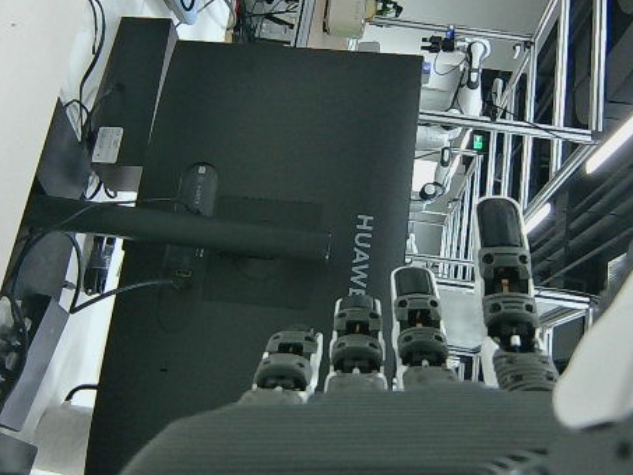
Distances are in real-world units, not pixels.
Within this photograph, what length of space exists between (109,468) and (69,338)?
0.748 feet

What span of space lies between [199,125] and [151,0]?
0.291 m

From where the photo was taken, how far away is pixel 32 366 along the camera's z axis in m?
0.738

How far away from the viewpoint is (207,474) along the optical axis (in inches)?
3.90

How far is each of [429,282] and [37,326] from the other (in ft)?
1.977

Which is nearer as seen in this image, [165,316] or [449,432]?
[449,432]

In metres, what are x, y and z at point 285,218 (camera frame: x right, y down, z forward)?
(-0.034, -0.022, 0.736)

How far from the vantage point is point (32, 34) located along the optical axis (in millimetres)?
546

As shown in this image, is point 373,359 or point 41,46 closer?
point 373,359

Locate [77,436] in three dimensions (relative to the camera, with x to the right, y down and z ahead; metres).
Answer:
(-0.288, 0.240, 0.817)

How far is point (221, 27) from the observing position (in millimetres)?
1282

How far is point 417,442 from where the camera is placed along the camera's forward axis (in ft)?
0.318

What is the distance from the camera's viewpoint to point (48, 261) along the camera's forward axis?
76.6cm

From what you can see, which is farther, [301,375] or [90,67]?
[90,67]

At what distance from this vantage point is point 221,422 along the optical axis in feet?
0.361

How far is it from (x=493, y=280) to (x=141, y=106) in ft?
2.325

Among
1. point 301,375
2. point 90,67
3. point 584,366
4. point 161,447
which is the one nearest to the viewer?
point 584,366

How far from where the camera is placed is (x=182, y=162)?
2.544 feet

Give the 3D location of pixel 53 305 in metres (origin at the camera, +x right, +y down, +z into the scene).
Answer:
(-0.296, 0.076, 0.760)

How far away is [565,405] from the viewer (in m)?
0.089

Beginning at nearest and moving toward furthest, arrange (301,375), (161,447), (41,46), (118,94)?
(161,447), (301,375), (41,46), (118,94)

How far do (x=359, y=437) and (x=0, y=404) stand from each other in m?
0.699

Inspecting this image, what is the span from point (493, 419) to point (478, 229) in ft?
0.443
